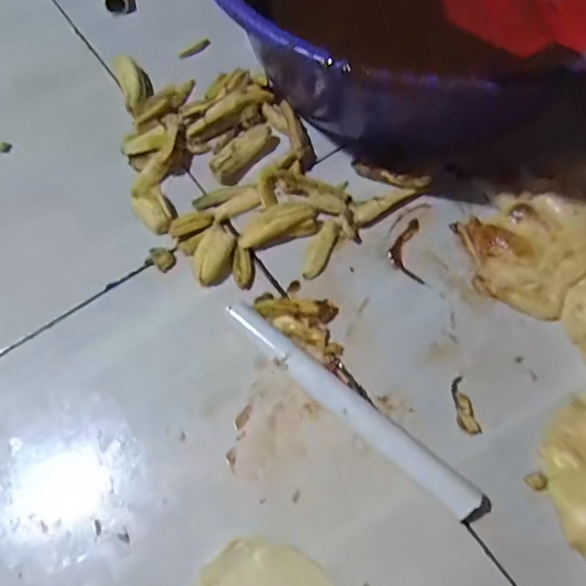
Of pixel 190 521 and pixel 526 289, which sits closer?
pixel 190 521

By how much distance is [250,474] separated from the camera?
394mm

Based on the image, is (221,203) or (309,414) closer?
(309,414)

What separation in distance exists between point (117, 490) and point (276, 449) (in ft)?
0.402

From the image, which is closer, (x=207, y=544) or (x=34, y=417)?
(x=207, y=544)

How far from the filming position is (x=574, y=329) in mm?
422

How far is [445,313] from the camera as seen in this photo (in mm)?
450

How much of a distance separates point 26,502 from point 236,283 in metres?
0.233

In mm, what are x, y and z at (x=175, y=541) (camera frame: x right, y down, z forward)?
(-84, 178, 375)

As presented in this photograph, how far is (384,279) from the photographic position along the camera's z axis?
46.3 centimetres

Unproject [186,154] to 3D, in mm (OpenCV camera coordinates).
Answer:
(-106, -137, 519)

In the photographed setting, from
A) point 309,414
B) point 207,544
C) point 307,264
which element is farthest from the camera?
point 307,264

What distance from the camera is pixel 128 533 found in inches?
14.88

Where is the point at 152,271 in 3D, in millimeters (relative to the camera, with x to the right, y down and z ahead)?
(-125, -19, 467)

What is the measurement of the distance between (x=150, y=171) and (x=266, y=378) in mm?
230

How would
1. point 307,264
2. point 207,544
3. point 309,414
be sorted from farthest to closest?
point 307,264 → point 309,414 → point 207,544

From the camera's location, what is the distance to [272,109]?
528 millimetres

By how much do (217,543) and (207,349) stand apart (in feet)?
0.484

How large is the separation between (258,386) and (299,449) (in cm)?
5.9

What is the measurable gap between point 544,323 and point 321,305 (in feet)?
0.609

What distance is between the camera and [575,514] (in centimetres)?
37.2

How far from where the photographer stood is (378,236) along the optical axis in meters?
0.478

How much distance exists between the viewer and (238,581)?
0.364 meters
